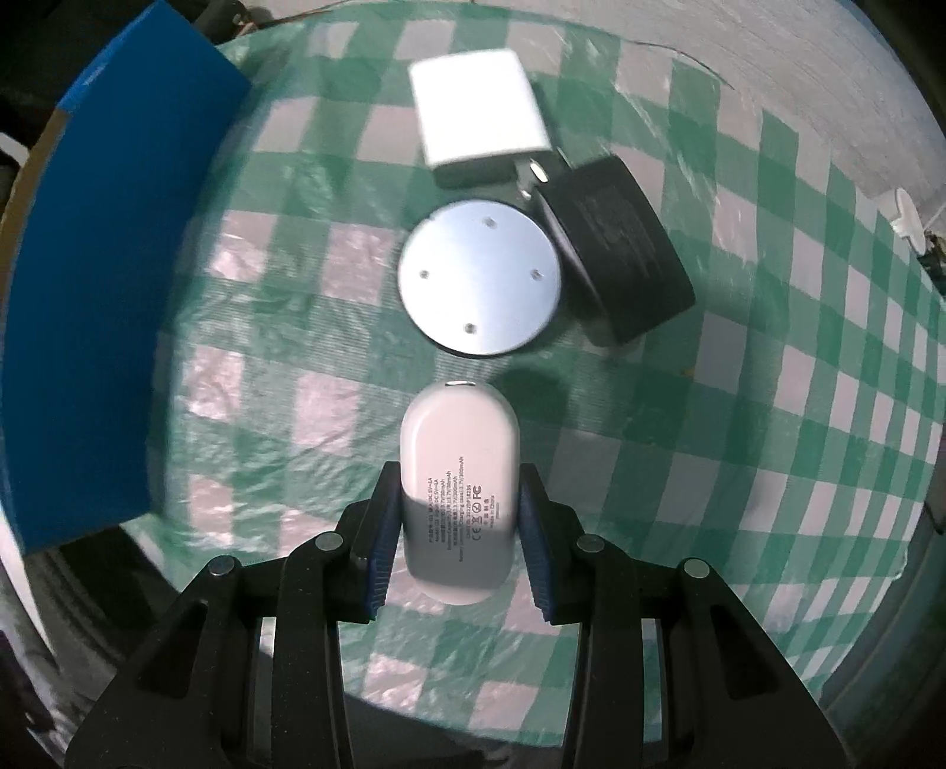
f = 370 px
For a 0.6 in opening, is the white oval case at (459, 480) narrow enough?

no

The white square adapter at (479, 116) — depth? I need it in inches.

4.7 in

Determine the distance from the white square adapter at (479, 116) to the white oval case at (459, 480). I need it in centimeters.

13.6 cm

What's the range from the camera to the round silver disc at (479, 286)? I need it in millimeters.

121 mm

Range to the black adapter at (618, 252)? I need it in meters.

0.111 m

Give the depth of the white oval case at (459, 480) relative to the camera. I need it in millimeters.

103 mm

